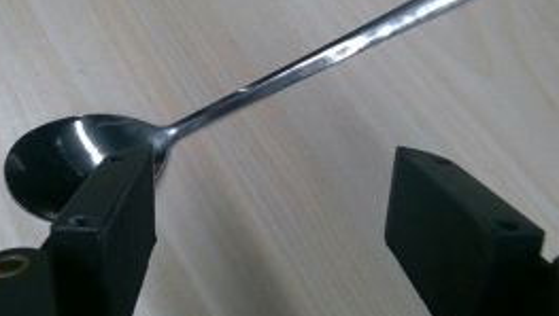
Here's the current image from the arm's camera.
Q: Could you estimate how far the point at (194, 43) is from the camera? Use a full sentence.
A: The estimated depth of the point at (194, 43) from the camera is 16.6 centimetres.
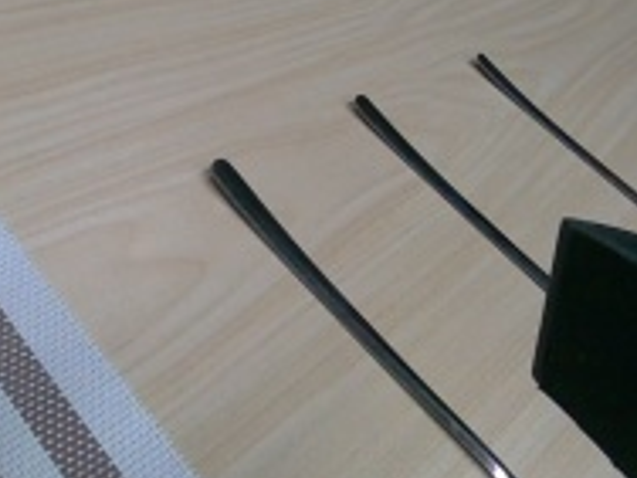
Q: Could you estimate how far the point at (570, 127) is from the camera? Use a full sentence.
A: The estimated depth of the point at (570, 127) from the camera is 36.6 centimetres.
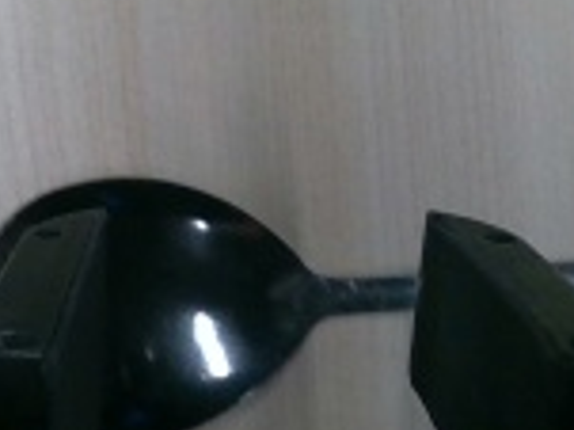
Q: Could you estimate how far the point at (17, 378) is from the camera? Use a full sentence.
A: The estimated depth of the point at (17, 378) from the camera is 6.4 centimetres.
